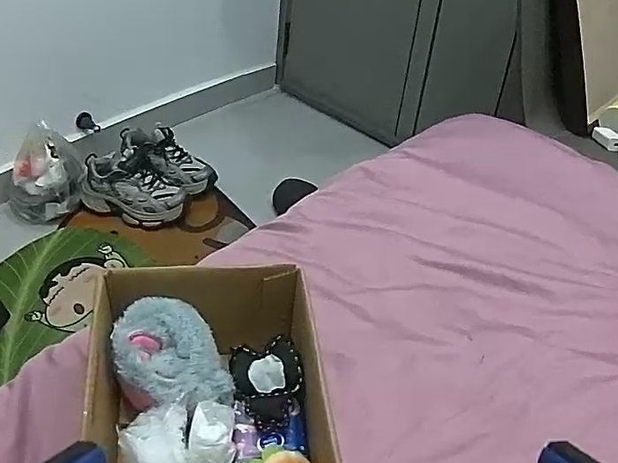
If you guide a person sharing the camera's view toward the grey plush toy by clock directions, with 12 straight ahead, is it closer to 3 o'clock or 9 o'clock?
9 o'clock

If a pan meant to centre the grey plush toy went the wrong way, which edge of the view would the grey plush toy drift toward, left or right?
left

